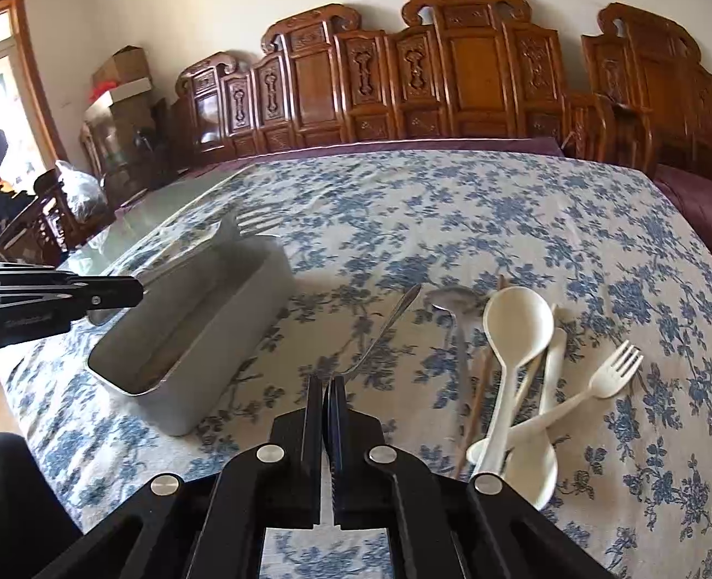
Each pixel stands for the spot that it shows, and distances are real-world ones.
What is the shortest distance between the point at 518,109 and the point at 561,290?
1095 mm

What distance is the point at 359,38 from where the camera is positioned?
1131 millimetres

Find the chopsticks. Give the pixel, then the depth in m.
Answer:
(482, 373), 0.220 m

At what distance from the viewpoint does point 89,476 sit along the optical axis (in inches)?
7.06

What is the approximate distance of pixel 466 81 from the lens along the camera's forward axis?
1.061 metres

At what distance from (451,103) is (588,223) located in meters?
0.997

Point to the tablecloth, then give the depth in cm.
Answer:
[491,220], 38.5 cm

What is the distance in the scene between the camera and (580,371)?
20.1 centimetres

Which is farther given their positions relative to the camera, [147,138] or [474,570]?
[147,138]

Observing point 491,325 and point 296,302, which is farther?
point 296,302

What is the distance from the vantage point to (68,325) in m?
0.120

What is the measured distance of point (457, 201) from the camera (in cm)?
44.3

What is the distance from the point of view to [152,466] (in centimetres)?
19.1

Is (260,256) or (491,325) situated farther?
(260,256)

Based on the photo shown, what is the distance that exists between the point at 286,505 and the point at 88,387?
0.344 m

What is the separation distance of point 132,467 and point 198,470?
0.065 meters

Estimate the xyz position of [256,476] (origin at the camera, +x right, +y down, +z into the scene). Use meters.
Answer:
(-0.022, 0.042, 0.065)

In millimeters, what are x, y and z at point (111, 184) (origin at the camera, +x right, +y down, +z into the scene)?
(-1332, -605, 1437)

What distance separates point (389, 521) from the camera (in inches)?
2.48

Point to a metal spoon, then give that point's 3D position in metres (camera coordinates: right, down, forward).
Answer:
(387, 325), at (0.026, 0.029, 0.276)
